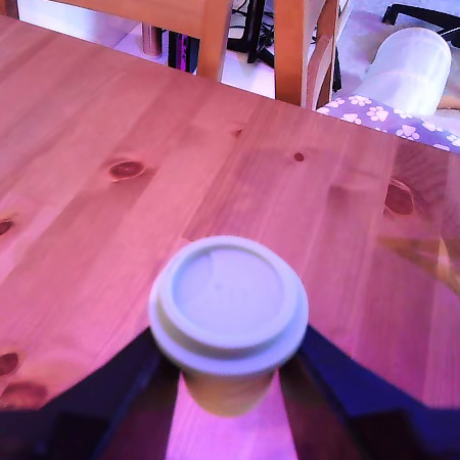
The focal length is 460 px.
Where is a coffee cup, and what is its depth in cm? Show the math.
Location: (230, 306)
Edge pixels: (183, 374), (271, 251)
Size in pixels = sqrt((271 - 183)^2 + (374 - 251)^2) = 151 px
Physical size: about 3.2 cm
Depth = focal length * physical size / size in pixels = 460 * 3.2 / 151 = 9.7 cm
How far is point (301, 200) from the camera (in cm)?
38.3
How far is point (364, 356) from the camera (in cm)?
29.9
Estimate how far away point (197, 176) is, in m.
0.392
